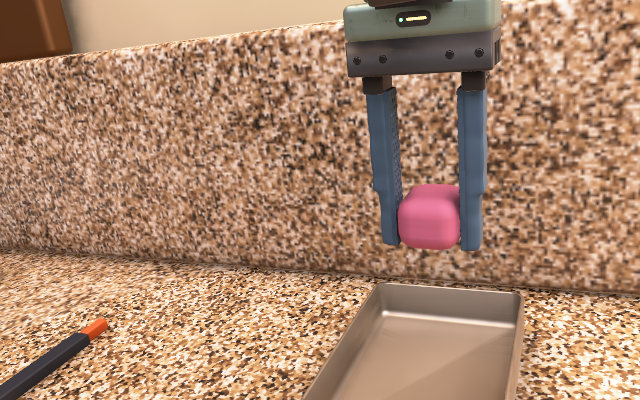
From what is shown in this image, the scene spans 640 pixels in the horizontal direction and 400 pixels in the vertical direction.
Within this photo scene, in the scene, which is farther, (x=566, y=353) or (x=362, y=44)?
(x=566, y=353)

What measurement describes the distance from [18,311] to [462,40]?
0.59 m

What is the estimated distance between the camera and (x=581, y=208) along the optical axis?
491 mm

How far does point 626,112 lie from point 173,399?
1.428 ft

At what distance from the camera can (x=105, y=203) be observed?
0.72 m

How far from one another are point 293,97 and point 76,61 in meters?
0.29

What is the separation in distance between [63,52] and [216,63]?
0.32 metres

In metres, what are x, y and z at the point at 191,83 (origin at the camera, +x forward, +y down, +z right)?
(0.607, -0.128, -0.141)

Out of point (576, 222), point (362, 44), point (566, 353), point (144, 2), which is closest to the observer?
point (362, 44)

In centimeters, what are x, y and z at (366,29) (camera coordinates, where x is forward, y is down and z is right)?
(30.6, -9.4, 2.6)

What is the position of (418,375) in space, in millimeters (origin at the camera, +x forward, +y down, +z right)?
(429, 136, 76)

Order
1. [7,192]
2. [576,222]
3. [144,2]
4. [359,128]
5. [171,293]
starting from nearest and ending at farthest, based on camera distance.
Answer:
1. [576,222]
2. [359,128]
3. [171,293]
4. [144,2]
5. [7,192]

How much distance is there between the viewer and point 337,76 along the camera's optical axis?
538 mm

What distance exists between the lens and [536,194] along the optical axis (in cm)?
50.2

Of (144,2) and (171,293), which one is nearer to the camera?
(171,293)

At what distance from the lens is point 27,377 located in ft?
1.59

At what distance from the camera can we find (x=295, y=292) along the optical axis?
23.45 inches

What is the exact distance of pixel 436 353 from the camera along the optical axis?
17.82 inches

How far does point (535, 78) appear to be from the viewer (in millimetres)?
469

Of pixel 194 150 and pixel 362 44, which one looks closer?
pixel 362 44

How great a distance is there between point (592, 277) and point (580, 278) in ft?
0.03

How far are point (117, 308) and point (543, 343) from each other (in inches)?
17.23

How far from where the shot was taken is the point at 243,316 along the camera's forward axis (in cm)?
56.1
